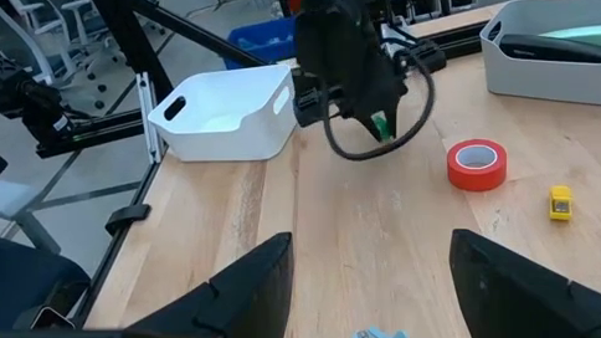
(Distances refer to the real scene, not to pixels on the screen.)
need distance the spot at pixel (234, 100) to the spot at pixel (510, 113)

Roughly 42.0 cm.

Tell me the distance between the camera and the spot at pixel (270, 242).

Roughly 9.7 cm.

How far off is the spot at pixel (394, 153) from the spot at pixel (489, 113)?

Roughly 14.0 cm.

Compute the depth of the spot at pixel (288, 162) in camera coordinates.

Roughly 56.0 cm.

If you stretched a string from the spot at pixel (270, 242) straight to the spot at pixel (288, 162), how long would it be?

Roughly 46.4 cm.

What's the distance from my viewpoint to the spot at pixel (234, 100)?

Roughly 67.4 cm.

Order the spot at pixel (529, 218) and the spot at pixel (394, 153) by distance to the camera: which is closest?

The spot at pixel (529, 218).

